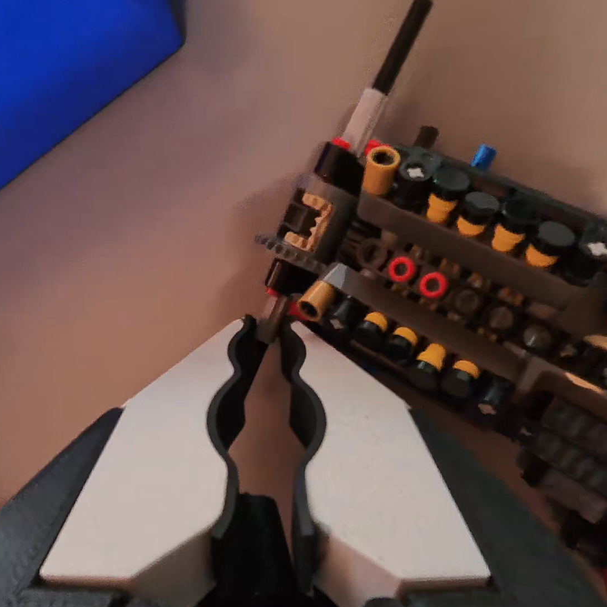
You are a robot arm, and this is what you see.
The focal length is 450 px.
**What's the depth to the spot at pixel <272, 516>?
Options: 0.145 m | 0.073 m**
0.145 m

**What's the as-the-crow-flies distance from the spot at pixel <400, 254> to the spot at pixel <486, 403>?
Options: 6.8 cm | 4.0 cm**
4.0 cm

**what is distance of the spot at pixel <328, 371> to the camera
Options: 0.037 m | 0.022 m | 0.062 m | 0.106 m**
0.106 m

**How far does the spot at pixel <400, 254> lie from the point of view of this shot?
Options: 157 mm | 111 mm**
111 mm

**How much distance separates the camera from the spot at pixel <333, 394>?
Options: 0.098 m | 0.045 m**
0.098 m

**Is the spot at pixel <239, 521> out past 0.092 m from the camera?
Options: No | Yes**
Yes

